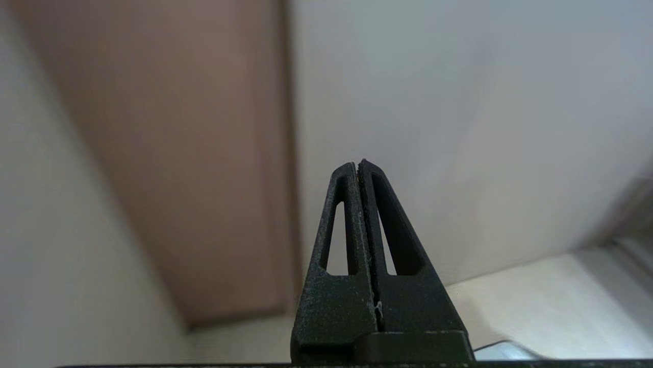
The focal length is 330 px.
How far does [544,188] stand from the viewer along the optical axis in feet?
2.431

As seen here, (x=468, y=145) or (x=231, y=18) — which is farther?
(x=468, y=145)

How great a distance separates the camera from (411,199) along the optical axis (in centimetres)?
66.0

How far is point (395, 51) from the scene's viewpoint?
0.471 m

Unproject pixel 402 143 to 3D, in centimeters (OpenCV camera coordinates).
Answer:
(13.9, -7.7, 57.4)

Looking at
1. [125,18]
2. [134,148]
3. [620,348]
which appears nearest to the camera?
[125,18]

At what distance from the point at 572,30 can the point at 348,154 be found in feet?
1.277

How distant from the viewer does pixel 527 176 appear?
0.696 meters

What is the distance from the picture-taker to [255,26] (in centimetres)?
45.0

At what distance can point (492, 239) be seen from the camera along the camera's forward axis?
0.826 metres

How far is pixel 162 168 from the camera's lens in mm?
570

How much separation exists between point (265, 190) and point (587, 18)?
1.924 ft

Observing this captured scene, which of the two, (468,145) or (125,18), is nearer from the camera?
(125,18)

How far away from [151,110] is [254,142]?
0.161 m

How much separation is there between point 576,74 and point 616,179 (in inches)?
15.92

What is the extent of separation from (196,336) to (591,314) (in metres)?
1.019

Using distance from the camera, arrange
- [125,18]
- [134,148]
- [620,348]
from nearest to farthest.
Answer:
[125,18], [134,148], [620,348]

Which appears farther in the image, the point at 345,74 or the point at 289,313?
the point at 289,313

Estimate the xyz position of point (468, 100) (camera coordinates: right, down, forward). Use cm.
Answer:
(24.1, -14.4, 54.3)

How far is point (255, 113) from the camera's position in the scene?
53.0cm

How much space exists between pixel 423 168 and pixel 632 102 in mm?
426

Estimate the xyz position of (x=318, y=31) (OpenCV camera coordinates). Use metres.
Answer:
(-0.005, -0.209, 0.442)

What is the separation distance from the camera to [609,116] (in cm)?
63.1
